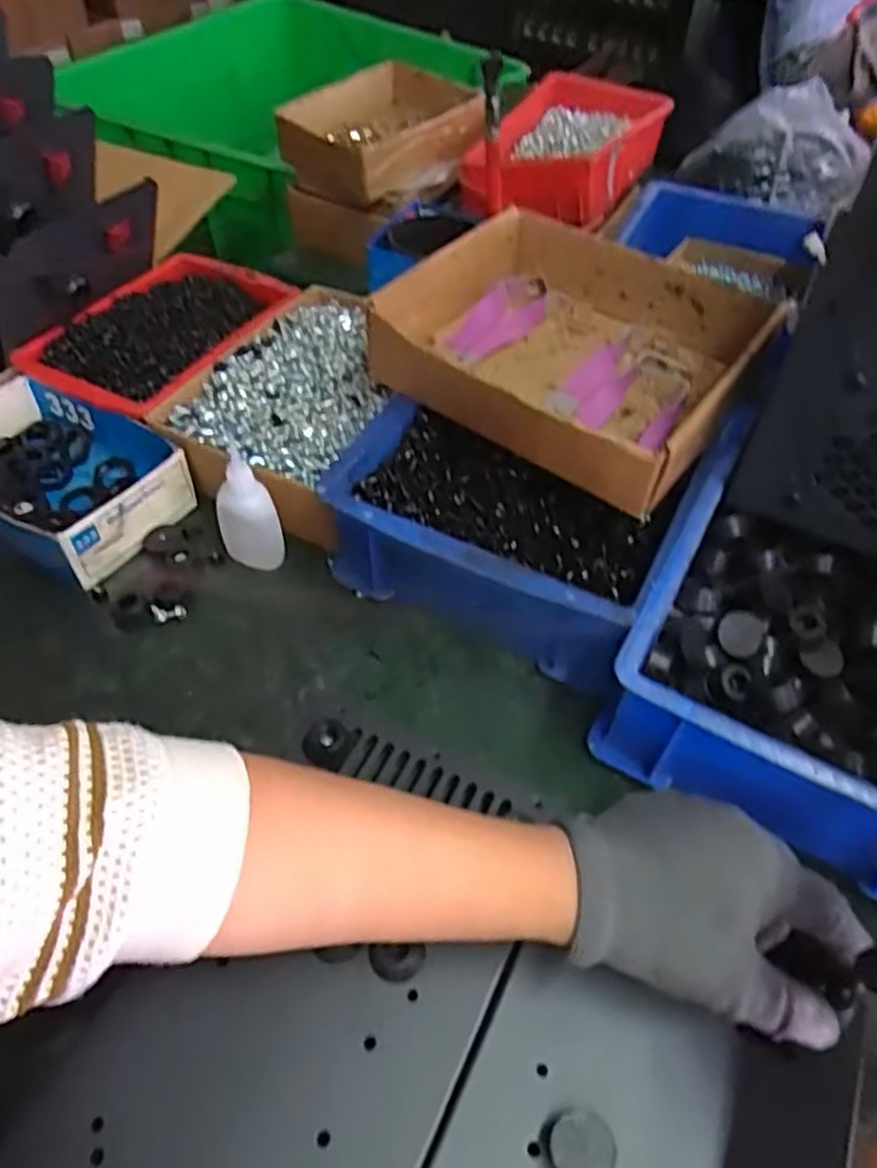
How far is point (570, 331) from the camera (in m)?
0.472
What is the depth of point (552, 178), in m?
0.684
